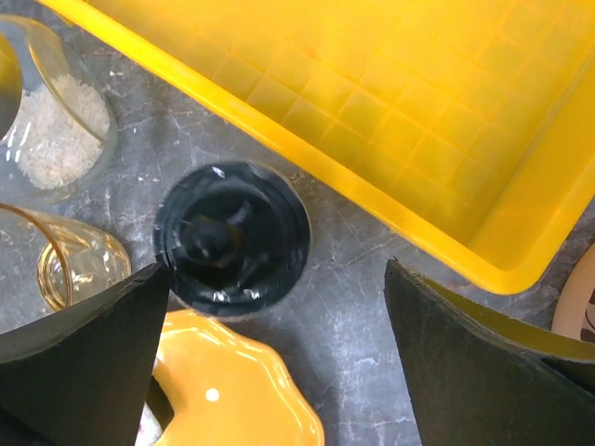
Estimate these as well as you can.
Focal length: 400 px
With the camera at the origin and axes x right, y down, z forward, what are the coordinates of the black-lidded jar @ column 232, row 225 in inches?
(-0.7, 0.0, 5.9)
